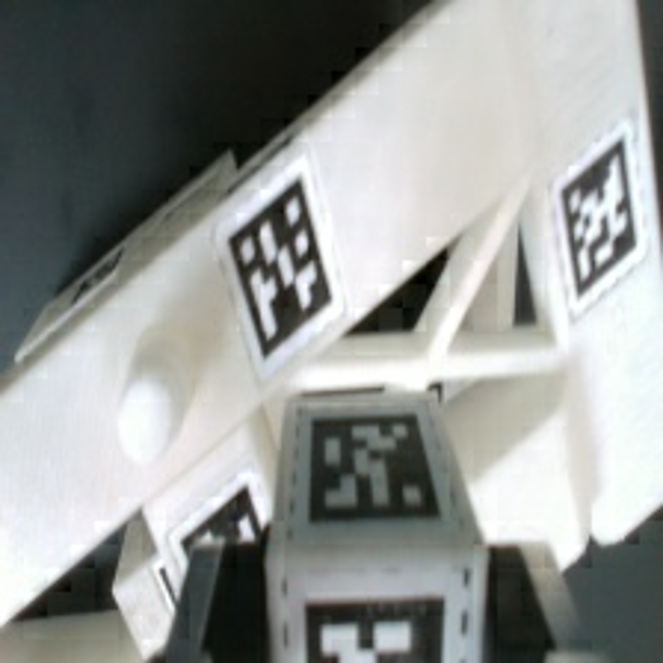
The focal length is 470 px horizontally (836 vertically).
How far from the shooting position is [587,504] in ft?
0.501

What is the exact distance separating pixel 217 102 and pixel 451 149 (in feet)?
0.376

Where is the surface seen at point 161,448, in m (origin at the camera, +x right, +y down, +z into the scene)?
(-0.042, 0.017, 0.114)

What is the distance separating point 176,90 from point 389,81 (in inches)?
4.51

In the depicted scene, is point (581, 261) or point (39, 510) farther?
point (581, 261)

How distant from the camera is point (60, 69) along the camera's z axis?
19.5cm

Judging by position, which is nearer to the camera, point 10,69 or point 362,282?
point 362,282

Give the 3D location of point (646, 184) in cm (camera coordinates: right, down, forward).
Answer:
(9.4, -2.4, 14.2)

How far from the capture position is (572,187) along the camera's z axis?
14.0 cm

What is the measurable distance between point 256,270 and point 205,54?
0.323 feet

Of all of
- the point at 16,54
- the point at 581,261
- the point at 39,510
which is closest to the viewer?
the point at 39,510

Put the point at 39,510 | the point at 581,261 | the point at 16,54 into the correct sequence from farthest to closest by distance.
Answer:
1. the point at 16,54
2. the point at 581,261
3. the point at 39,510

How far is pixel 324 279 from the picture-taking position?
12.9 centimetres

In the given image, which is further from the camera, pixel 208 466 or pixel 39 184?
pixel 39 184

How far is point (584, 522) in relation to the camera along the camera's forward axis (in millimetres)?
150

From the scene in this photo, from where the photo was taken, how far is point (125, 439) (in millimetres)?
111

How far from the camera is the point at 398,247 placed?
131 millimetres

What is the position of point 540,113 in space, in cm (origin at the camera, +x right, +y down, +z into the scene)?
(5.8, -3.4, 13.5)

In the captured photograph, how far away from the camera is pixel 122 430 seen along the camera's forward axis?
11.1cm

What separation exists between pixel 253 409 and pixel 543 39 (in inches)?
3.93

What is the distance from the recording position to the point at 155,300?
12.2 centimetres

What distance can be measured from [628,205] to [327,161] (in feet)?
0.307

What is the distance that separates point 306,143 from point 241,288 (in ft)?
0.092
